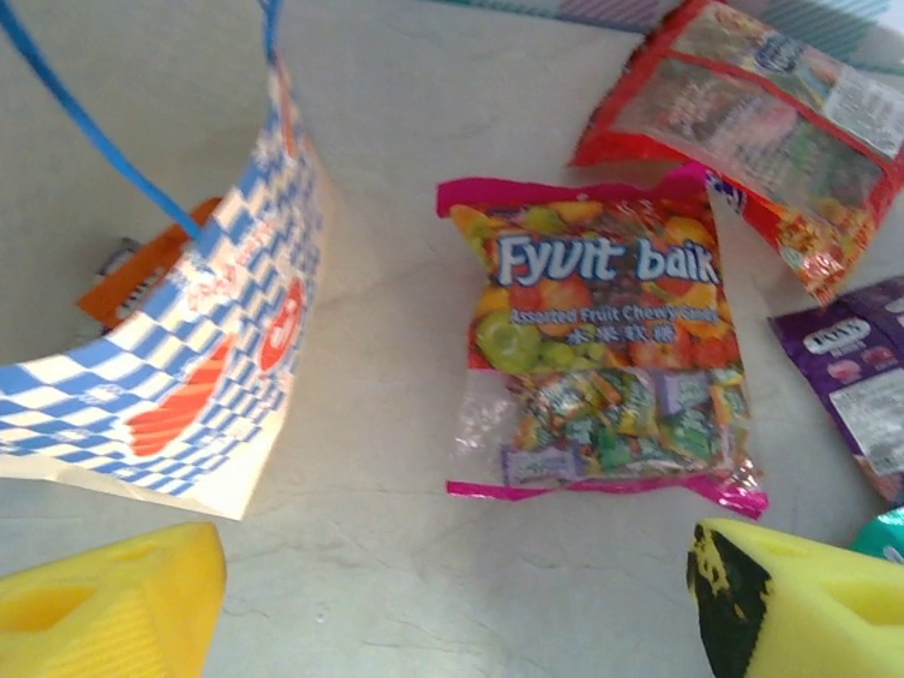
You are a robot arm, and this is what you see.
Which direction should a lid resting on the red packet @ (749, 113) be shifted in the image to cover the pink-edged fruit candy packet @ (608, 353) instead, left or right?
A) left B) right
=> A
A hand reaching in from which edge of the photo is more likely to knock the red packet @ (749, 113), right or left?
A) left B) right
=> B
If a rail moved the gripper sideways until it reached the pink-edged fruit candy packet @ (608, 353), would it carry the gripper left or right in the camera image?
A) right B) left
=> A
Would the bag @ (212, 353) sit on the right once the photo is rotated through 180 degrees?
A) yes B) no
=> A
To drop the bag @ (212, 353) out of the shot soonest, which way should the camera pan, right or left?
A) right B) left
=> A
